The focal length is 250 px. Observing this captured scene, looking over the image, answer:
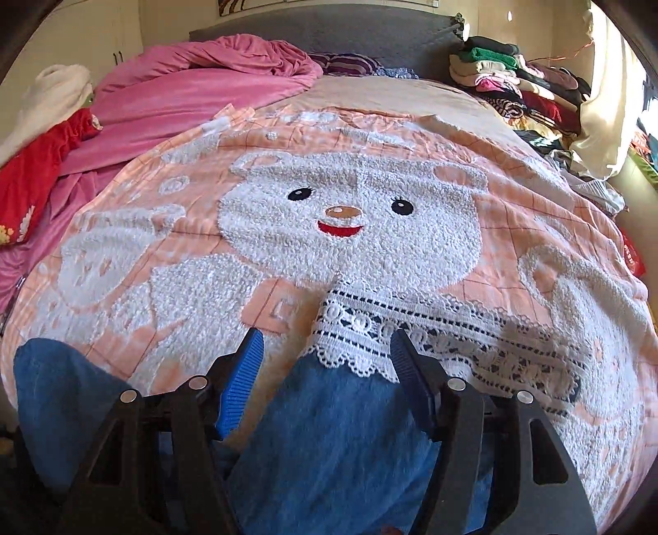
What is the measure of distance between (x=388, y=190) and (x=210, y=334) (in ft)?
0.781

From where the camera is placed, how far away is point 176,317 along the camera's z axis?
179 millimetres

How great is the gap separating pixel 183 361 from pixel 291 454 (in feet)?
0.362

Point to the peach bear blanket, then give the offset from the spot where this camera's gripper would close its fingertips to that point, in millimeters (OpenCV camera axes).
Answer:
(349, 214), offset (22, -93, 121)

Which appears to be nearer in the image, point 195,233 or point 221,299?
point 221,299

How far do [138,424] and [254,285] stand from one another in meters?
0.152

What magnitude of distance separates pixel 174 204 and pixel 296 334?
0.250m

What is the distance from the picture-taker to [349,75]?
1162 mm

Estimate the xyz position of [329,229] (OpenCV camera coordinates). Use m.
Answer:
(0.002, -0.039, 0.235)

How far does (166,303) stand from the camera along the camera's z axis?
188 mm

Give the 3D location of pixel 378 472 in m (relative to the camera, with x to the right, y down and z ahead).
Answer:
(0.025, 0.099, 0.093)

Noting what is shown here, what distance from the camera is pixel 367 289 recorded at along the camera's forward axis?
172mm

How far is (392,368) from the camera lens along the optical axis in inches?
5.59

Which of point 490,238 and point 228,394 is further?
point 490,238

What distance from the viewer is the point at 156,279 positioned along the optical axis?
8.07 inches

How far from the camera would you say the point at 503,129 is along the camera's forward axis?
0.563 meters

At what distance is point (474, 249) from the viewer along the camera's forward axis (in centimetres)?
22.0

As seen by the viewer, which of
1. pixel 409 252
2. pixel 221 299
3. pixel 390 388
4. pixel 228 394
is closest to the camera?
pixel 228 394
